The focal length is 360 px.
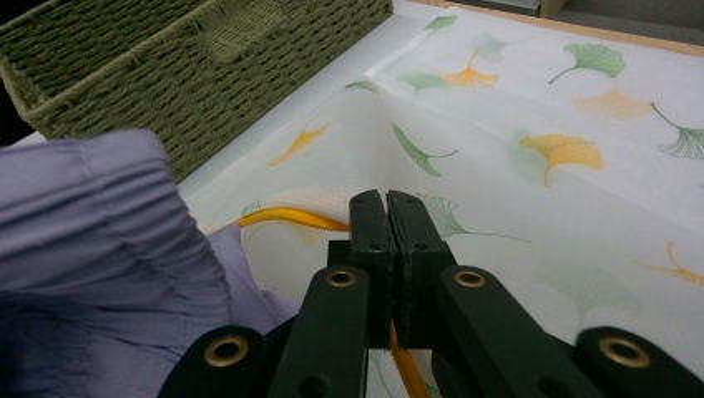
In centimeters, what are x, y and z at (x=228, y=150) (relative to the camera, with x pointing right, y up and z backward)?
(-12.2, 5.0, -36.0)

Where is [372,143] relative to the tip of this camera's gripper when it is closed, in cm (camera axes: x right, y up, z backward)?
(1.0, 5.8, -20.3)

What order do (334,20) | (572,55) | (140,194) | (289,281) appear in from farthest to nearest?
(334,20) > (572,55) > (289,281) > (140,194)

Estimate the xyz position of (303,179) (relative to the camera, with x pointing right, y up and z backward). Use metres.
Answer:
(-0.040, 0.017, -0.308)

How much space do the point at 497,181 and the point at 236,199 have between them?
0.213 m

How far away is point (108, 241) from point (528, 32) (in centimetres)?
39.8

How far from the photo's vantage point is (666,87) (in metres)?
0.275

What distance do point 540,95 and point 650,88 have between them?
0.252ft

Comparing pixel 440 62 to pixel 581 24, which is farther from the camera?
pixel 581 24

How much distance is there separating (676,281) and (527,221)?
81mm

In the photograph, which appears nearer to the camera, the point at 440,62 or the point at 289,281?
the point at 289,281

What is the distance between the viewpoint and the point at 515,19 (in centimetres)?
37.3

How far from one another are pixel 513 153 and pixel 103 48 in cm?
51.1

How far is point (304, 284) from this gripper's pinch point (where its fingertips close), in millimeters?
150

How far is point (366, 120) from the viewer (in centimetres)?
33.3

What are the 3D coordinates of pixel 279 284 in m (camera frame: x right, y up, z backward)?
(-0.049, -0.059, -0.252)

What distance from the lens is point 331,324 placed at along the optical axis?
6.0cm

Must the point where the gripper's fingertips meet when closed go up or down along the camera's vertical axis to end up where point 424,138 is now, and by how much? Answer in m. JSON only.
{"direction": "up", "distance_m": 0.060}

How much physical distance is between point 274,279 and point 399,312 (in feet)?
0.609

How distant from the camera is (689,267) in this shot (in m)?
0.199

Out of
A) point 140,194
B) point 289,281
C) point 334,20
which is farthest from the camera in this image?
point 334,20

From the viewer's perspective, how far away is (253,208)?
303 mm

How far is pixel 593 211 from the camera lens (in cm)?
23.2

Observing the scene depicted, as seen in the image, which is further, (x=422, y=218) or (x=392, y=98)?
(x=392, y=98)

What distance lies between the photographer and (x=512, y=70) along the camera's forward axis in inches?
12.90

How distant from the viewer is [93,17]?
1.451ft

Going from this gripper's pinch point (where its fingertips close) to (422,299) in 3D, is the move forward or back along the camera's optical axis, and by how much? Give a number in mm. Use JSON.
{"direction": "back", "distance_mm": 33}
